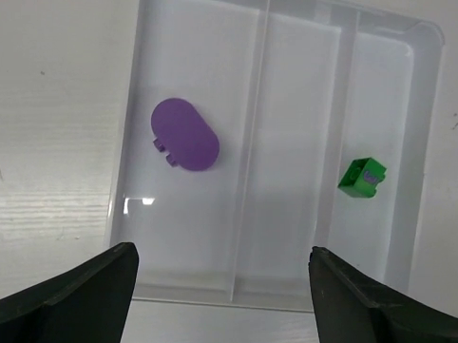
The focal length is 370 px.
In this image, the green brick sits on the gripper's right.
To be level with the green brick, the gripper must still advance 15 centimeters.
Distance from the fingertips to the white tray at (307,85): 25 centimeters.
